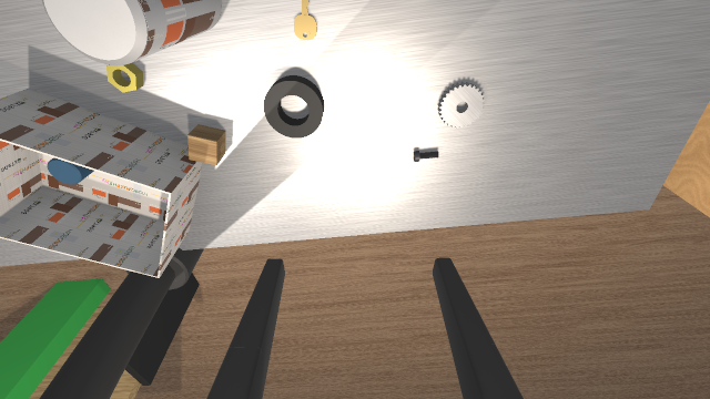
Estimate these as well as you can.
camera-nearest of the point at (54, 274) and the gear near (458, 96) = gear near (458, 96)
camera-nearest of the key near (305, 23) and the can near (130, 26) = can
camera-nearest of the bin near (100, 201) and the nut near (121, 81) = nut
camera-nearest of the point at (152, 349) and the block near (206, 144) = block near (206, 144)
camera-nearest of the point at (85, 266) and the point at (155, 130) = point at (155, 130)
